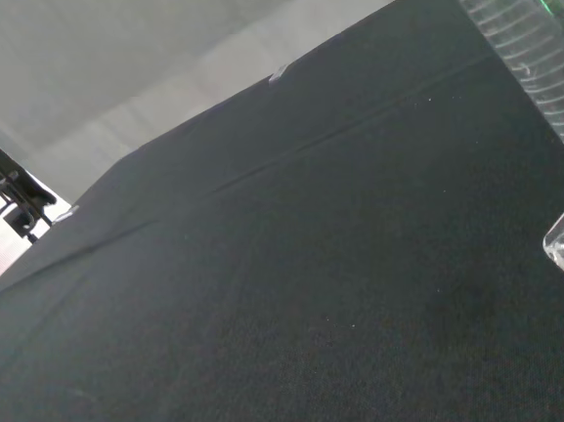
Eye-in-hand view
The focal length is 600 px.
As far as I can tell, the black cloth at x=288, y=295 is 0.29 metres from the camera.
Comparing the spot at pixel x=99, y=22 and the spot at pixel x=492, y=314, the more distant object is the spot at pixel x=99, y=22.
The spot at pixel x=75, y=33 sits 1.75 metres from the camera.
